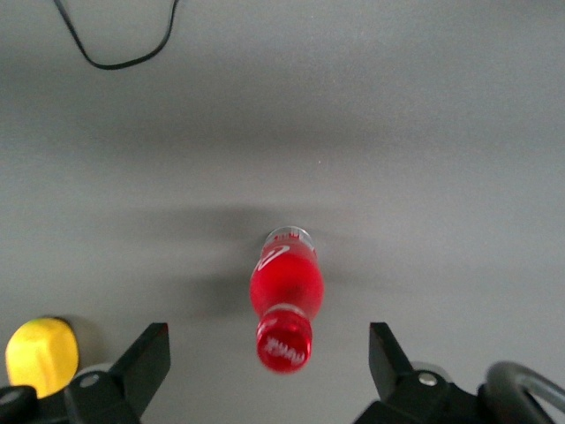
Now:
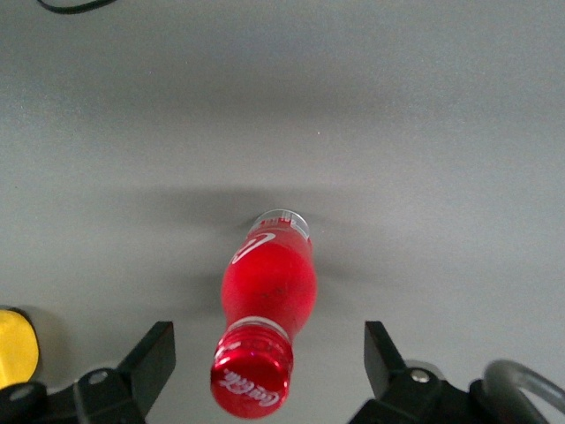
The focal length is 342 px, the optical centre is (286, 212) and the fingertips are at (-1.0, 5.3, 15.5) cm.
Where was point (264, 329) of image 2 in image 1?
[291, 312]
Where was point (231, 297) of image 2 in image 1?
[260, 294]
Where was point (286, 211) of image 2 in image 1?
[294, 228]
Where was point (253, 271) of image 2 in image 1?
[276, 275]
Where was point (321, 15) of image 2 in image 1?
[319, 67]
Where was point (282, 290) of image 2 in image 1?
[300, 288]
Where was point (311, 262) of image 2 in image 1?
[318, 268]
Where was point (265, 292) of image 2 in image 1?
[288, 289]
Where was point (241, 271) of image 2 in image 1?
[266, 275]
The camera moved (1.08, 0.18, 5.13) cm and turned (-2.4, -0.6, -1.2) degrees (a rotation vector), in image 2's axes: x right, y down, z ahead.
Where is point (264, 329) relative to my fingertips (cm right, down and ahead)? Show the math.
Match in image 1: (291, 312)
Lens distortion: small
Without the rotation = (291, 312) rotated by (2.4, 0.6, 1.2) degrees = (293, 297)
Parallax in y = 297 - 329 = -32 px
Pixels from centre = 297 - 212 = 85 px
Depth = (focal length · move down - pixels from centre · move ahead) / parallax = (342 · 0.18 - 85 · 5.13) / (-32) = (61.56 - 436.05) / (-32) = -374.49 / (-32) = 11.7 cm
Right of the camera = (x - centre x) · depth / focal length = (264 - 286) · 11.7 / 342 = -0.8 cm
Down from the camera = (y - centre y) · depth / focal length = (329 - 212) · 11.7 / 342 = 4.0 cm
Offset = (right, down, depth) - fingertips = (-0.8, 4.0, 11.7) - (-1.0, 5.3, 15.5) = (0.2, -1.3, -3.8) cm
If I closed now, would that point be between the fingertips? maybe
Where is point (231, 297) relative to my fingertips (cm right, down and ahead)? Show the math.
Match in image 1: (260, 294)
Lens distortion: small
Without the rotation = (260, 294) rotated by (2.4, 0.6, 1.2) degrees = (262, 278)
Parallax in x = 262 - 231 = 31 px
Pixels from centre = 262 - 286 = -24 px
Depth = (focal length · move right - pixels from centre · move ahead) / parallax = (342 · 1.08 - (-24) · 5.13) / 31 = (369.36 - (-123.12)) / 31 = 492.48 / 31 = 15.9 cm
Right of the camera = (x - centre x) · depth / focal length = (231 - 286) · 15.9 / 342 = -2.6 cm
Down from the camera = (y - centre y) · depth / focal length = (297 - 212) · 15.9 / 342 = 4.0 cm
Offset = (right, down, depth) - fingertips = (-2.6, 4.0, 15.9) - (-1.0, 5.3, 15.5) = (-1.6, -1.3, 0.4) cm
If I closed now, would that point be between the fingertips? maybe
